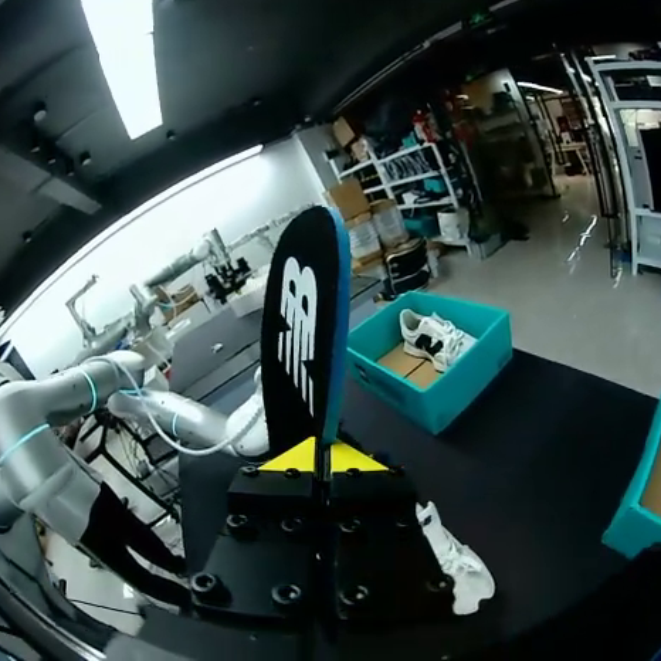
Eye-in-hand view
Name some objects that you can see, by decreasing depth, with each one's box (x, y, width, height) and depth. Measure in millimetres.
1. cardboard box: [332, 118, 25, 31]; 4077 mm
2. cardboard box: [326, 179, 44, 42]; 2655 mm
3. cardboard box: [377, 342, 47, 35]; 852 mm
4. white sneaker: [400, 309, 67, 64]; 739 mm
5. teal box: [348, 292, 164, 142]; 545 mm

